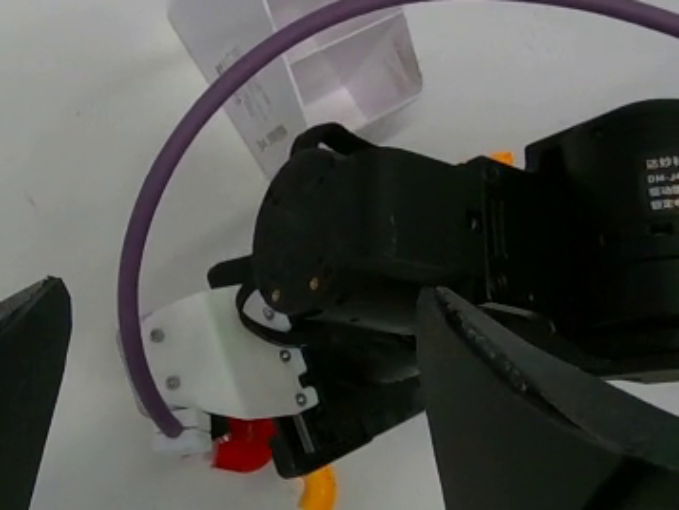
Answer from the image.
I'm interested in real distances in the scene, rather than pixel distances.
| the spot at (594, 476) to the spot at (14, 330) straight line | 8.8 centimeters |
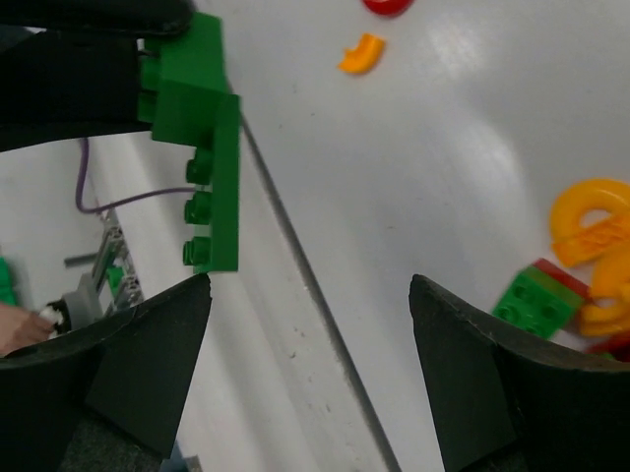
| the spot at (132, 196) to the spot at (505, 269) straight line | 71.3 centimeters |
